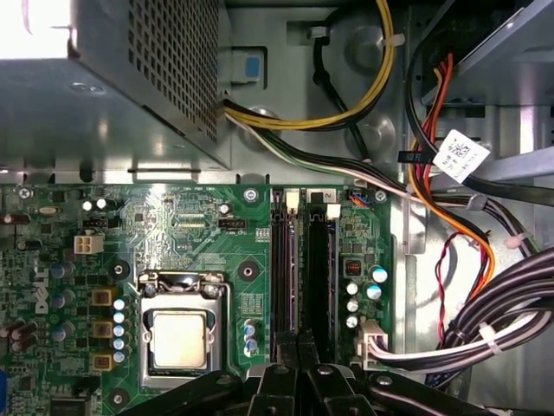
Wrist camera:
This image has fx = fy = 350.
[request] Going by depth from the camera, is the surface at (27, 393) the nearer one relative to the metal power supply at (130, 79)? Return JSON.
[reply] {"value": false}
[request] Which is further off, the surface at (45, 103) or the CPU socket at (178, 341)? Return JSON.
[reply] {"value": "CPU socket at (178, 341)"}
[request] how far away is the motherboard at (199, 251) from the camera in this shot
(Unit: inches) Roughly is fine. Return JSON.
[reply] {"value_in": 8}
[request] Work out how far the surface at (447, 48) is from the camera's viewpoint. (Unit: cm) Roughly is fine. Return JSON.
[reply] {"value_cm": 14}
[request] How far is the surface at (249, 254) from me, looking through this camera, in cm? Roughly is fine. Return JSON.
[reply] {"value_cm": 19}
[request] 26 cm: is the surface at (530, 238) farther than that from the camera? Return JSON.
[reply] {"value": false}
